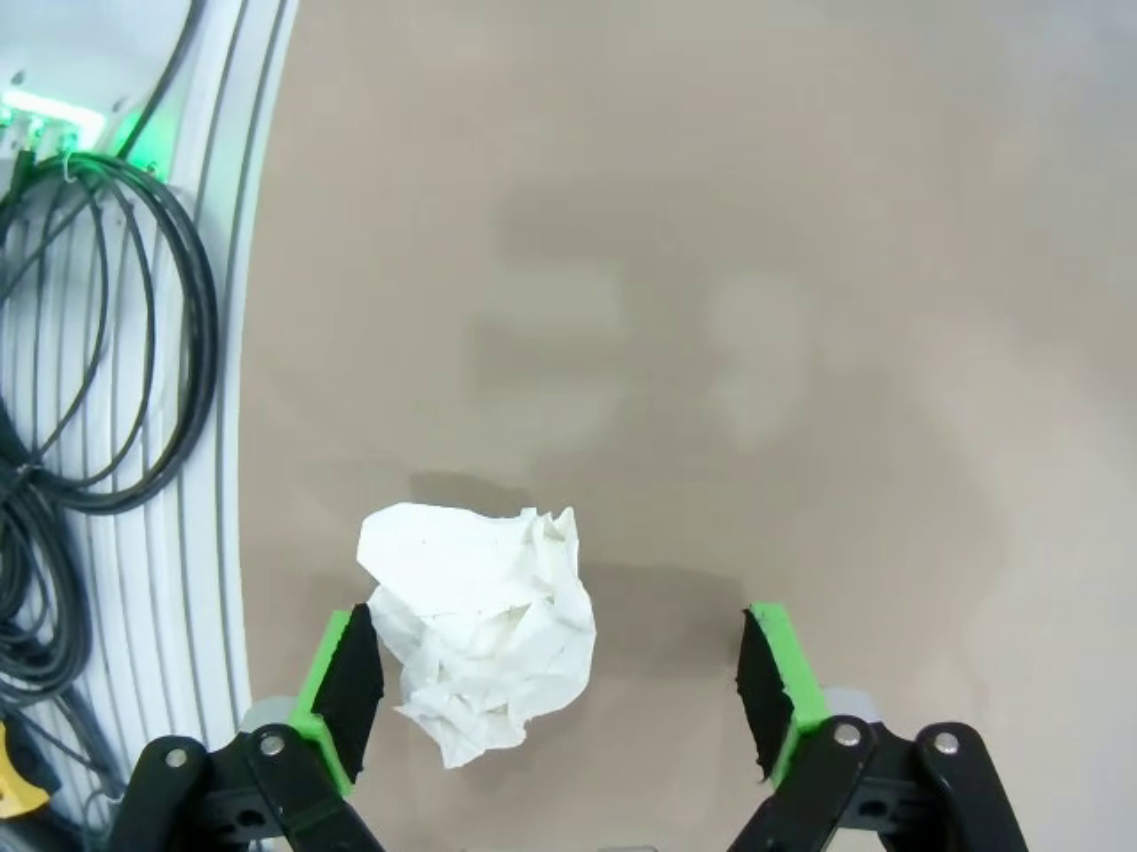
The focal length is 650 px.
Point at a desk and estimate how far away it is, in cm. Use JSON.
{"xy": [800, 267], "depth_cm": 13.4}
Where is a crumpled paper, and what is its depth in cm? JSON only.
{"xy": [484, 648], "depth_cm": 12.5}
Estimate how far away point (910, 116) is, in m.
0.126
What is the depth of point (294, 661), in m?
0.162
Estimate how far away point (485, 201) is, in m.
0.141
